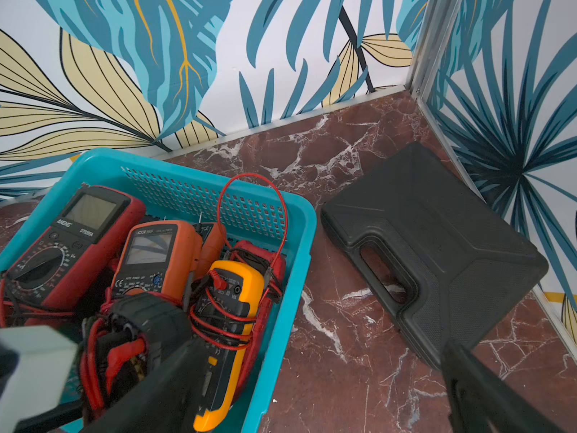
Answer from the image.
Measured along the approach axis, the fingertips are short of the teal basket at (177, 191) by 0.267 m.
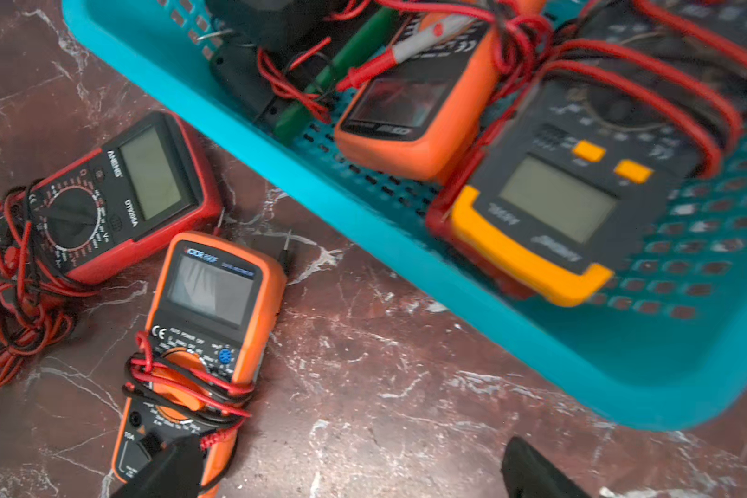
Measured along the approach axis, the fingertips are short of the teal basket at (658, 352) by 0.036 m.
